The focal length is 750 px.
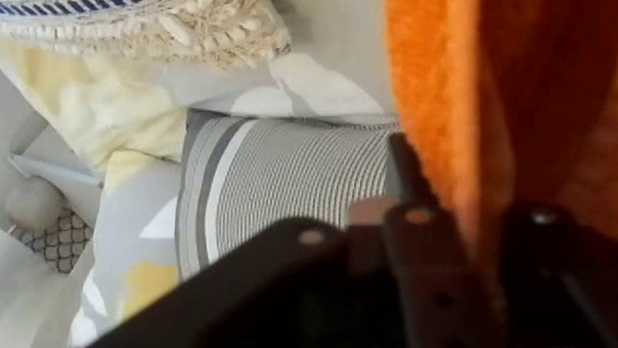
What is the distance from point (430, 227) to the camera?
0.125 metres

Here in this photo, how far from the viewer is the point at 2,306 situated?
1.761 metres

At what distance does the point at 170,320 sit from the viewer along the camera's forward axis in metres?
0.102

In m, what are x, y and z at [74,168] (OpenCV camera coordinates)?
(-0.511, -0.013, 1.630)

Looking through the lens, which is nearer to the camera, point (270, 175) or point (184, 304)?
point (184, 304)

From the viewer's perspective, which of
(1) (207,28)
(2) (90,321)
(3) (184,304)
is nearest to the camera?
(3) (184,304)

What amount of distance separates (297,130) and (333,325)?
0.765 metres

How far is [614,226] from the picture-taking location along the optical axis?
0.573ft

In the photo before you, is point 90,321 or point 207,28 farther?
point 90,321

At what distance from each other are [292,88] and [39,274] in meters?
1.215

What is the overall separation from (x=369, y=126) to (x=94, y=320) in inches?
26.08

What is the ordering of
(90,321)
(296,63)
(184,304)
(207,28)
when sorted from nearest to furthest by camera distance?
(184,304)
(207,28)
(296,63)
(90,321)

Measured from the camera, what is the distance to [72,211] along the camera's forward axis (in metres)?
1.849

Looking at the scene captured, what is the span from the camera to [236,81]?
90.4 centimetres

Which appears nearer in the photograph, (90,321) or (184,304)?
(184,304)

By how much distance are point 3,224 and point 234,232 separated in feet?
3.486

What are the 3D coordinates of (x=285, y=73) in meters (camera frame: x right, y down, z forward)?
(-0.026, -0.114, 0.838)

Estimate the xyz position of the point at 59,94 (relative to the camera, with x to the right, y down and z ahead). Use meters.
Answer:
(-0.409, -0.131, 1.218)

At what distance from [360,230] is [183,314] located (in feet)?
0.118

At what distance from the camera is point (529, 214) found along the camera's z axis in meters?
0.136

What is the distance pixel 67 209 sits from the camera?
1841mm

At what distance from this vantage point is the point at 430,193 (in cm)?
14.3

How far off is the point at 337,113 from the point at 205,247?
0.239m
